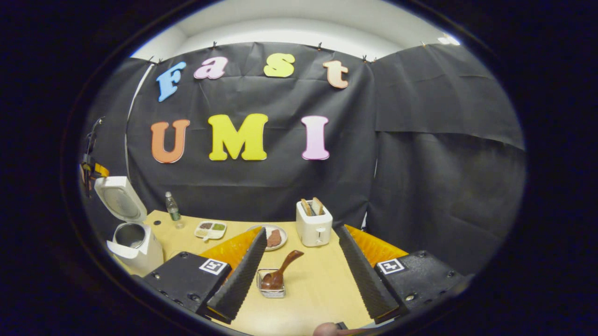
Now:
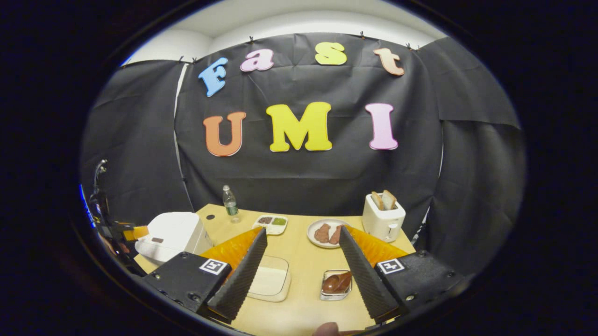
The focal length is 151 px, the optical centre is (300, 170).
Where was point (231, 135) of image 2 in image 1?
[174, 142]
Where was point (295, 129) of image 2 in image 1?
[233, 140]
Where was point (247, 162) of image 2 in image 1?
[188, 169]
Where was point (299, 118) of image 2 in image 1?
[237, 129]
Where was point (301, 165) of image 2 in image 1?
[238, 173]
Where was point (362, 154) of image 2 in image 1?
[295, 164]
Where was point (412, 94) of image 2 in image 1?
[352, 108]
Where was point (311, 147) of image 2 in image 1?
[247, 156]
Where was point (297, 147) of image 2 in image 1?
[234, 156]
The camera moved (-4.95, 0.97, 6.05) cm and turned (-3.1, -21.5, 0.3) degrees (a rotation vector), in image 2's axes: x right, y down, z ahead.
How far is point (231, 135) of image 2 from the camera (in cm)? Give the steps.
In image 1: (174, 142)
Lens distortion: too large to triangulate
Depth by eye ≈ 82.2 cm
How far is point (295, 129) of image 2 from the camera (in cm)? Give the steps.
In image 1: (233, 140)
Lens distortion: too large to triangulate
Depth by eye ≈ 80.1 cm
